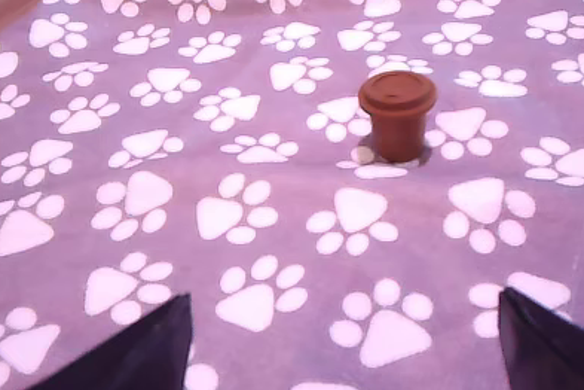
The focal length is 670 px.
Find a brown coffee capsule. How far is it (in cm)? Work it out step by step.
Position in the image: (397, 98)
Opposite edges: (397, 72), (397, 161)
Apparent size = 161 - 72 = 89 px
True size ≈ 3.6 cm
Distance from the camera = focal length × true size / apparent size = 670 × 3.6 / 89 = 27.1 cm
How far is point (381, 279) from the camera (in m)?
0.229
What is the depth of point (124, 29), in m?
0.392
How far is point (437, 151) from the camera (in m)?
0.279
